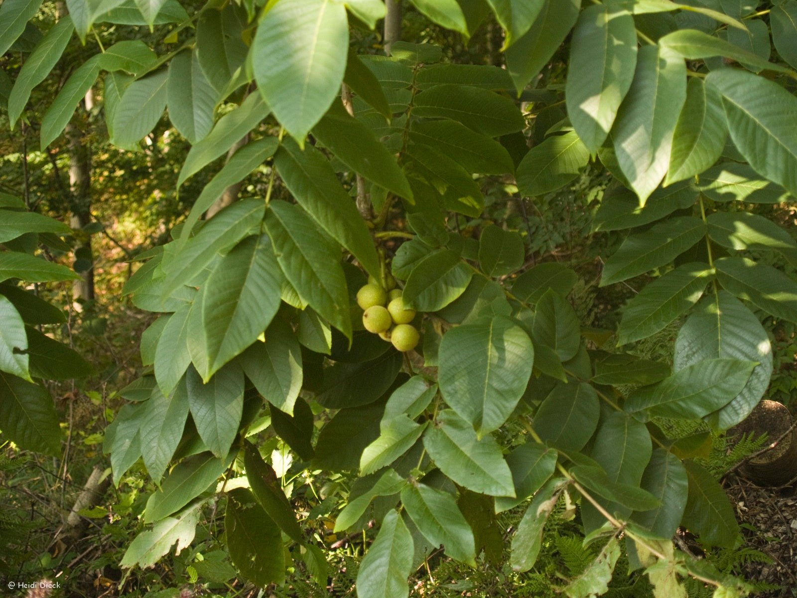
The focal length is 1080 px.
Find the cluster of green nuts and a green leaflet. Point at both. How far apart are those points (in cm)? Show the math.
Cluster of green nuts: at (387, 316), depth ≈ 134.8 cm
Green leaflet: at (649, 119), depth ≈ 114.1 cm
Difference across the image ≈ 34.9 cm
Depth difference = 134.8 − 114.1 = 20.7 cm
Distance = √(difference across the image² + depth difference²) = √(34.9² + 20.7²) = 40.6 cm
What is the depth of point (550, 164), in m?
1.417
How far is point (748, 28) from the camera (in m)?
1.502
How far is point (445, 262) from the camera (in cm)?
136.0
